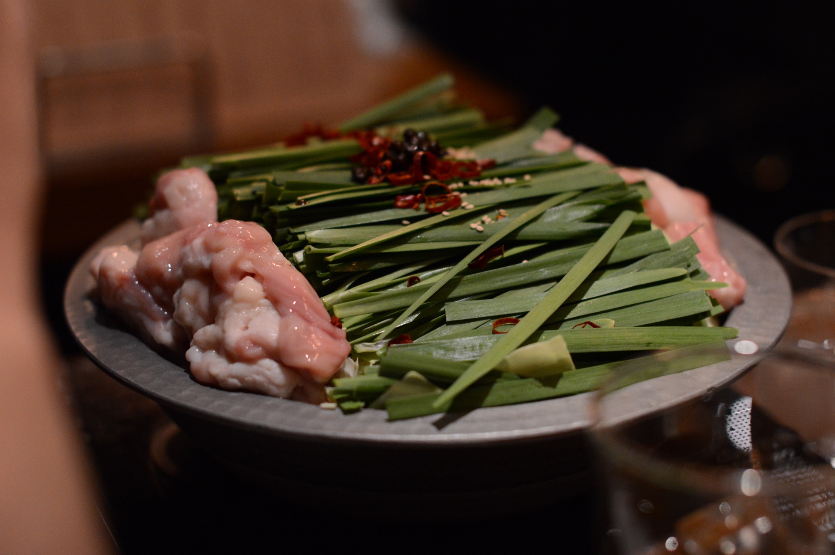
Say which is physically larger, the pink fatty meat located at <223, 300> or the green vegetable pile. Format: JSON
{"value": "green vegetable pile"}

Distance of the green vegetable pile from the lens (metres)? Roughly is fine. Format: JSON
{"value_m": 0.32}

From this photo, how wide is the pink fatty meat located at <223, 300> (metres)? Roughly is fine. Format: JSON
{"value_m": 0.05}

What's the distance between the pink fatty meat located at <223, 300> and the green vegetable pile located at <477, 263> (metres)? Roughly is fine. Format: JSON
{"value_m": 0.10}

